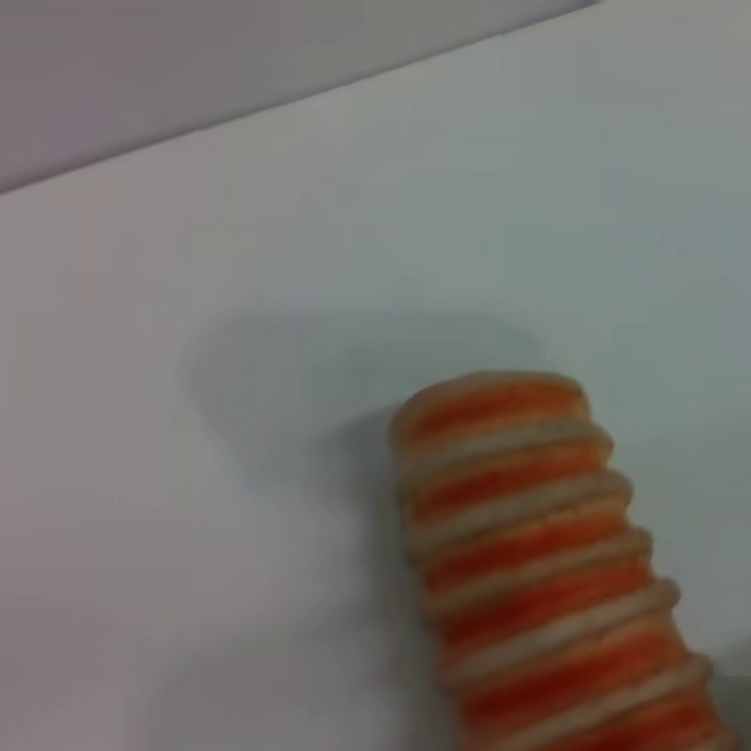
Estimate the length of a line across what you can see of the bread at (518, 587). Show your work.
Physical size ≈ 5.9 cm
Edges: (425, 618), (651, 545)
Size in pixels = √((651 − 425)² + (618 − 545)²) = 237 px
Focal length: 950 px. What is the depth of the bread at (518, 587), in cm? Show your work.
Depth = focal length × physical size ÷ size in pixels = 950 × 5.9 ÷ 237 = 23.6 cm
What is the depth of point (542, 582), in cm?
22.7
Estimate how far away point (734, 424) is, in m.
0.283
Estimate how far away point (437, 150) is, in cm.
31.1
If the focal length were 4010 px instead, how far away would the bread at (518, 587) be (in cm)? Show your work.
Depth = focal length × physical size ÷ size in pixels = 4010 × 5.9 ÷ 237 = 99.8 cm
